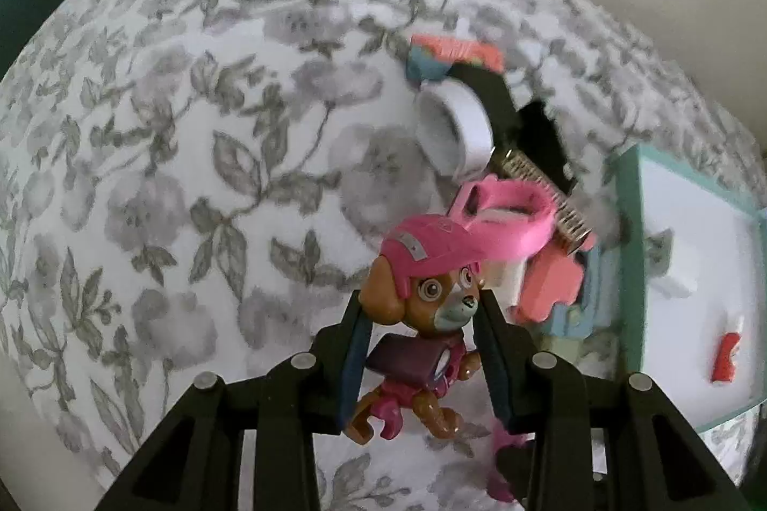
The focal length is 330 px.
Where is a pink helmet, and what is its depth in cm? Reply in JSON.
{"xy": [428, 244], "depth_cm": 10.4}
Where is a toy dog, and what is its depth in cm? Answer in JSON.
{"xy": [422, 281], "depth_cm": 10.0}
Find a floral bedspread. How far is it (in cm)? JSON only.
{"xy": [207, 157], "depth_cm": 18.2}
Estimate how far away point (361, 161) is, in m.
0.20
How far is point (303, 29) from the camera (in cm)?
22.9
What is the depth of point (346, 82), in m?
0.22
